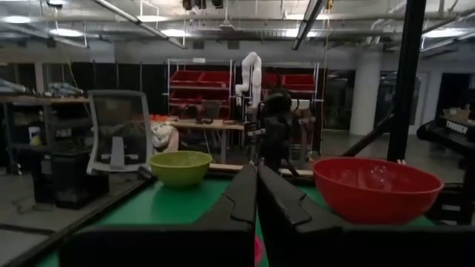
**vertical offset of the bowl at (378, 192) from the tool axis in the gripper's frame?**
down: 19.7 centimetres

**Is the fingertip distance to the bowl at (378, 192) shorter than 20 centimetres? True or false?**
false

